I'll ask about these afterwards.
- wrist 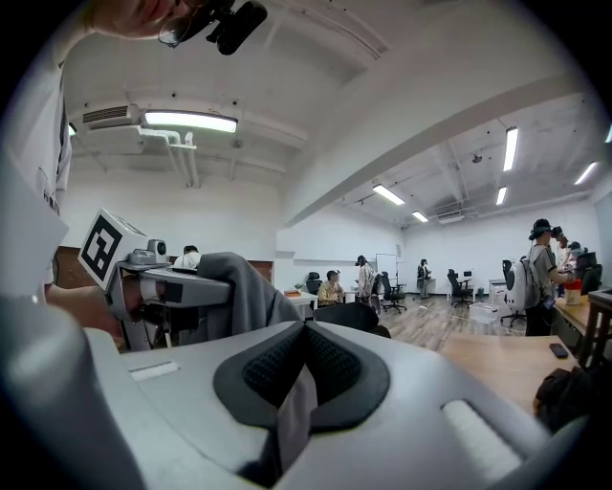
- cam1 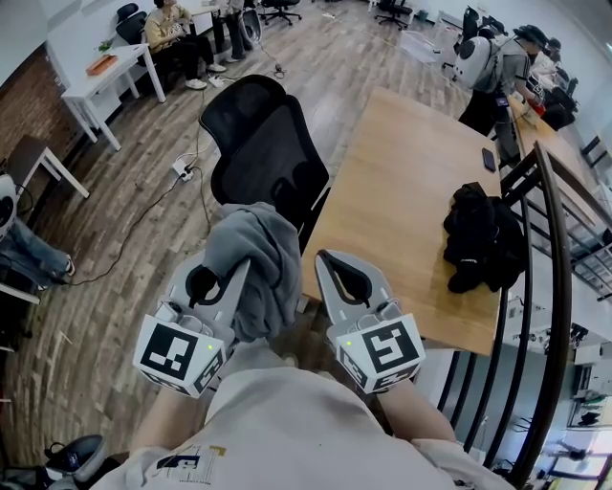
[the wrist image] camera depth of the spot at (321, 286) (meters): 3.07
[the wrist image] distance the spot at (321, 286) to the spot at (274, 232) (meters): 1.59
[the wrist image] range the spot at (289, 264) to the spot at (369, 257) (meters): 2.95
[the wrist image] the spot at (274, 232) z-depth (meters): 3.15
